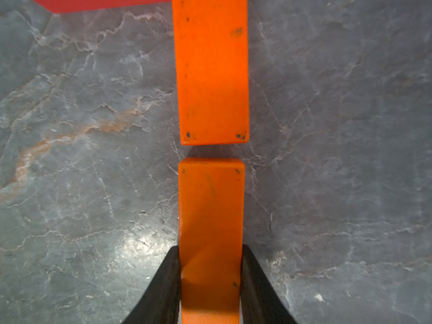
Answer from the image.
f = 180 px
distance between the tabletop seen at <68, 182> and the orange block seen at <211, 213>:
8.8 cm
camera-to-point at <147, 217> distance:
10.3 cm
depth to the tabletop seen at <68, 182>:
10.3 cm
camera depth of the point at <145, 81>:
9.1 cm
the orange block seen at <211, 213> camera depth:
7.7 cm
